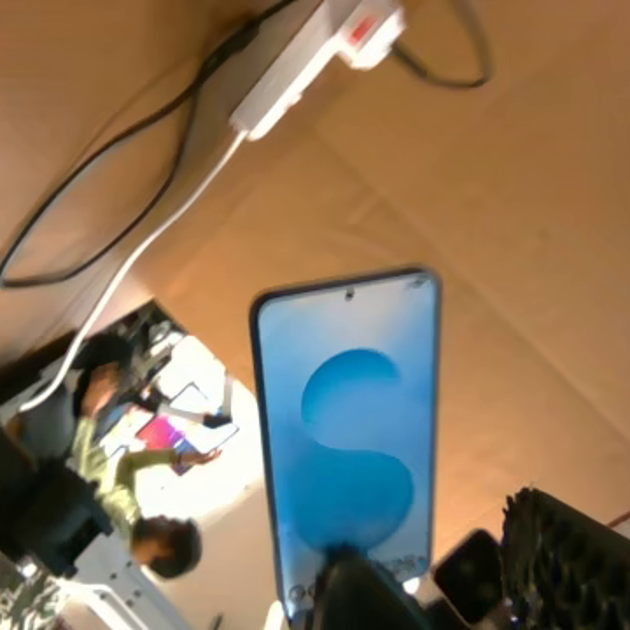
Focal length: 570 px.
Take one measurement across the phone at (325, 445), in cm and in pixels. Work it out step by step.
True span: about 7.5 cm
Edge pixels: (264, 452), (435, 434)
Apparent span = sqrt((435 - 264)^2 + (452 - 434)^2) = 172 px
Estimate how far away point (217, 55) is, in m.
0.359
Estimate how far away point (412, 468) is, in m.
0.250
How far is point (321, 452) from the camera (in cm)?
24.1
